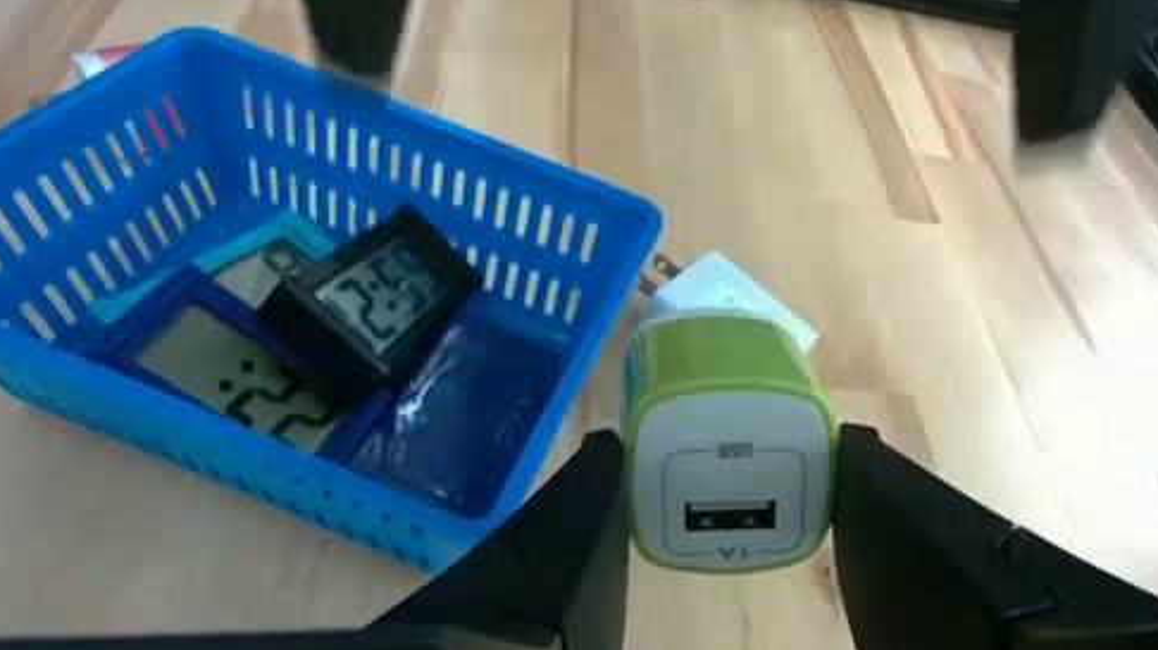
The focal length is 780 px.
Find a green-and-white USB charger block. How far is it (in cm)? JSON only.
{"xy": [730, 467], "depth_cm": 10.2}
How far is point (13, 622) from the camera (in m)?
0.170
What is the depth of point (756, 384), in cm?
9.9
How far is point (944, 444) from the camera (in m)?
0.266
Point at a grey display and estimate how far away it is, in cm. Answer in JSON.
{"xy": [387, 286], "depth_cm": 21.6}
